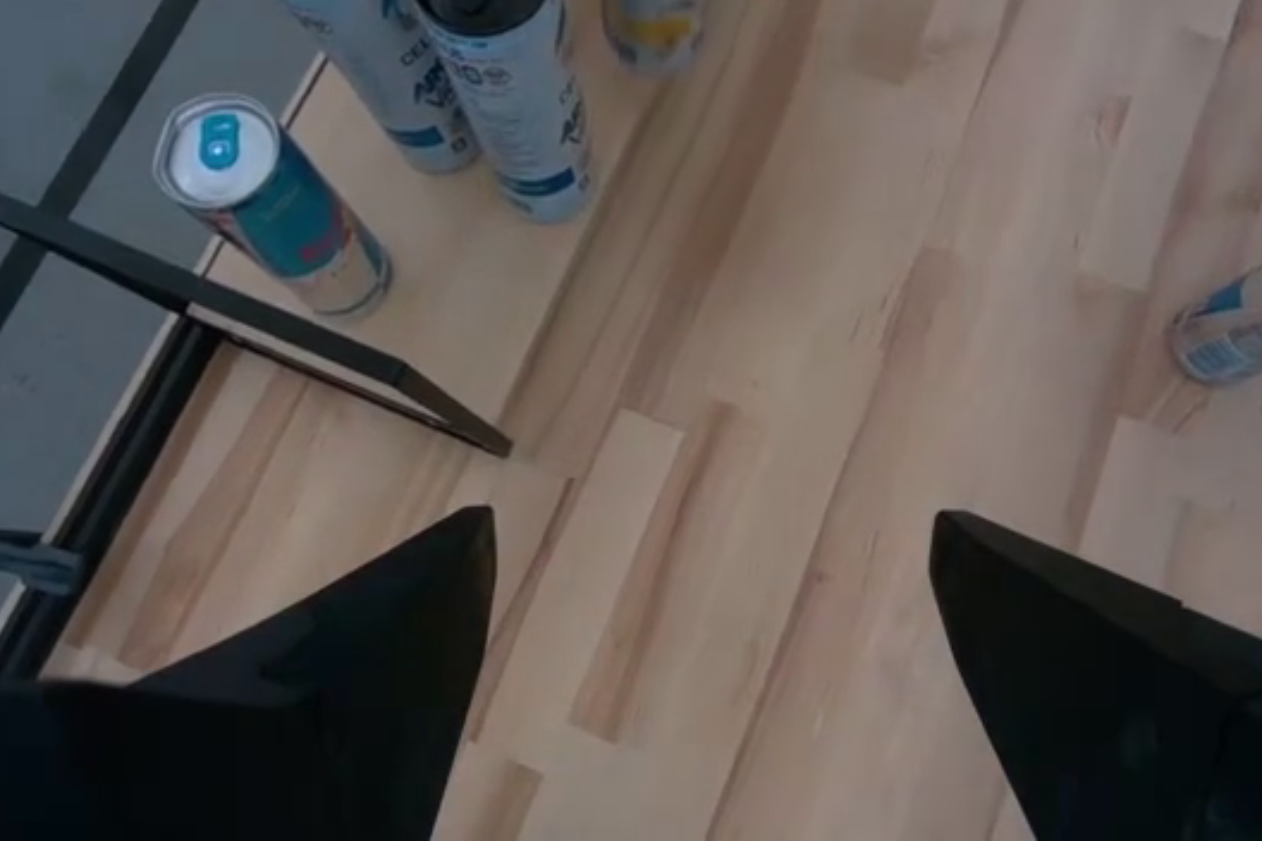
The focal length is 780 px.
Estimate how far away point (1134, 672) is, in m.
0.069
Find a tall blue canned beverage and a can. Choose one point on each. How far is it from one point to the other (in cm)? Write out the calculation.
Tall blue canned beverage: pixel (495, 20), depth ≈ 29.3 cm
Can: pixel (235, 170), depth ≈ 30.9 cm
Offset across the image ≈ 12.0 cm
Depth offset = 30.9 - 29.3 = 1.6 cm
Distance = sqrt(offset across the image^2 + depth offset^2) = sqrt(12.0^2 + 1.6^2) = 12.1 cm
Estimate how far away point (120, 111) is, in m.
1.544
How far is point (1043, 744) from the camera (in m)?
0.083
